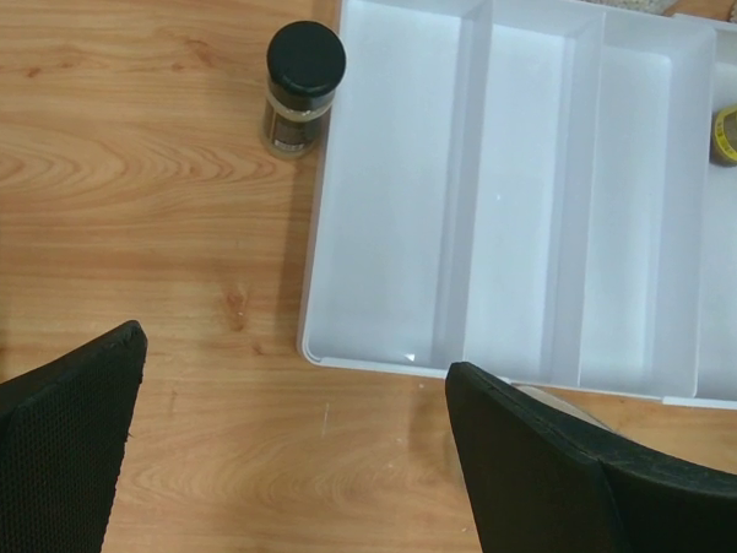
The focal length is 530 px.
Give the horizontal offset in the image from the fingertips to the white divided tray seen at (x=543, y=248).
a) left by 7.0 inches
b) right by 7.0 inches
b)
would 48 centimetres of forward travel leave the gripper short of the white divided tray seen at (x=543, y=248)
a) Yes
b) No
b)
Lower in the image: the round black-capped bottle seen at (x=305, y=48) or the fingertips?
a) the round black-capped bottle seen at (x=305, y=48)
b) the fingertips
b)
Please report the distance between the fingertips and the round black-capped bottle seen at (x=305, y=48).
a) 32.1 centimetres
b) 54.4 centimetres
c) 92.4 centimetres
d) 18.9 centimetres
d)
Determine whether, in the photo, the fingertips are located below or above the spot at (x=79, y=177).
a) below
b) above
a)
